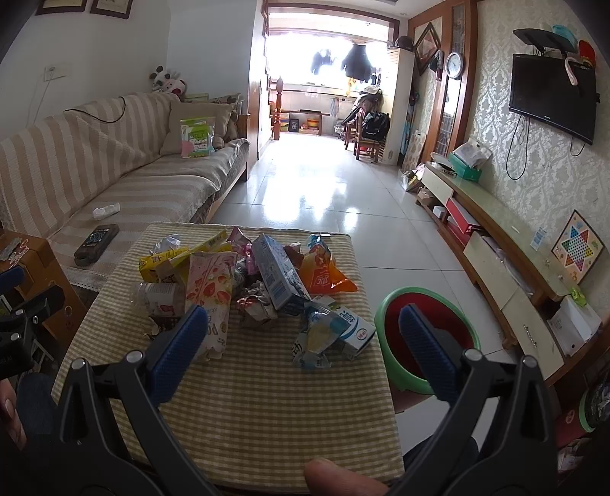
**What's the spatial distance between pixel <275, 311> and pixel <369, 147>?
A: 3.10 m B: 0.70 m C: 1.47 m D: 6.50 m**
A

**What depth does the camera see pixel <275, 311> at?
A: 0.45 m B: 0.87 m C: 0.62 m D: 0.32 m**
D

**Pixel <485, 122> from pixel <158, 75>, distance?
A: 7.20 m B: 4.45 m C: 2.75 m**
C

**camera to pixel <379, 329> distance pls
A: 0.57 m B: 0.37 m**
B

**Pixel <379, 329> to pixel <395, 263>, how far?
A: 0.66 m B: 0.95 m**
B

**I want to know how far pixel <395, 263> is from the camera.
A: 2.21 m B: 1.24 m**
B

